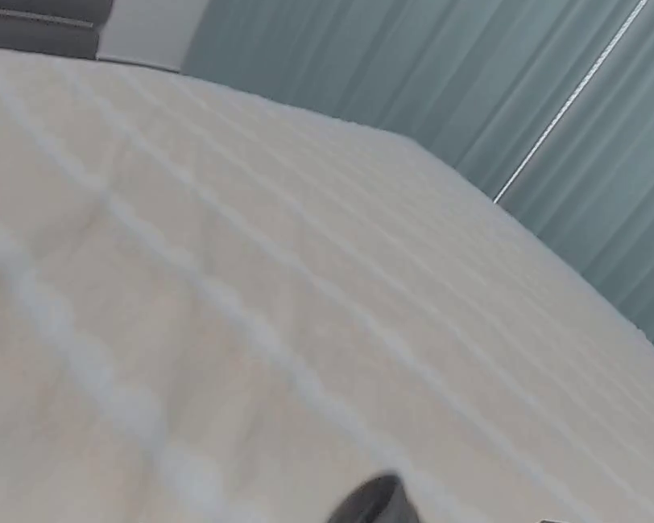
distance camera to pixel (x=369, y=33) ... 1596 mm
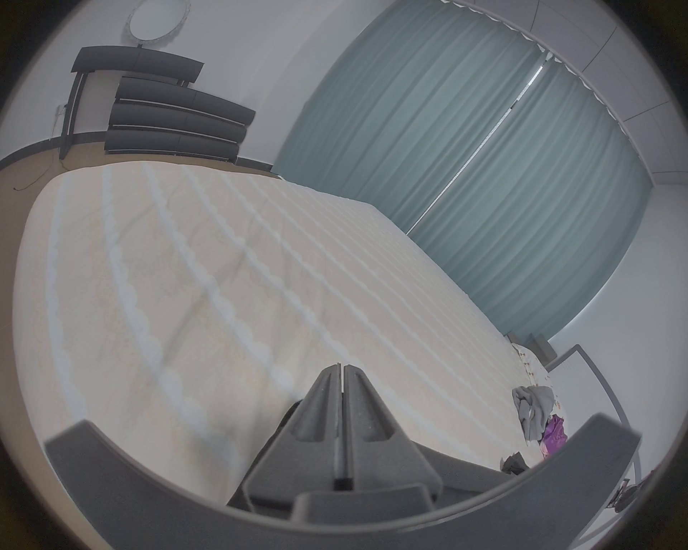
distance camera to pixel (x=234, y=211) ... 280 mm
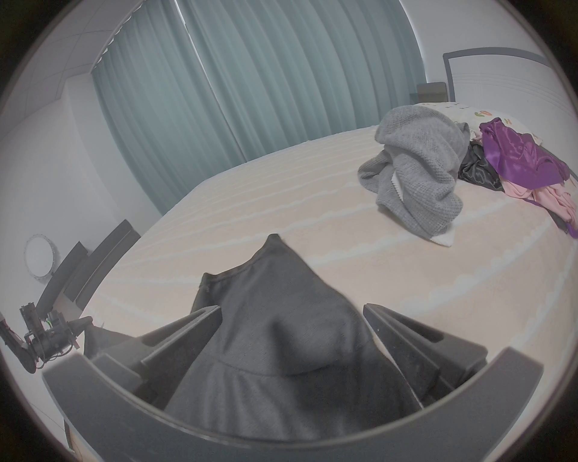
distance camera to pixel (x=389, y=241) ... 157 mm
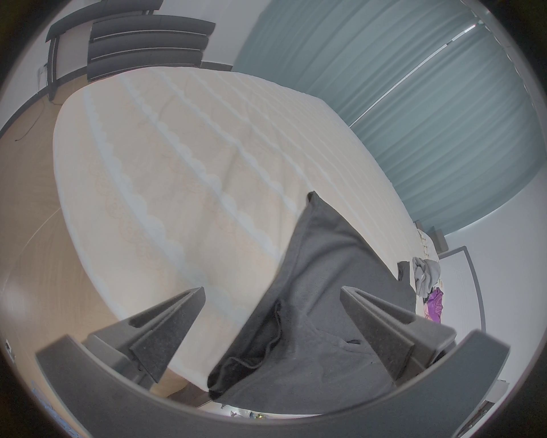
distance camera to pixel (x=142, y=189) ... 113 mm
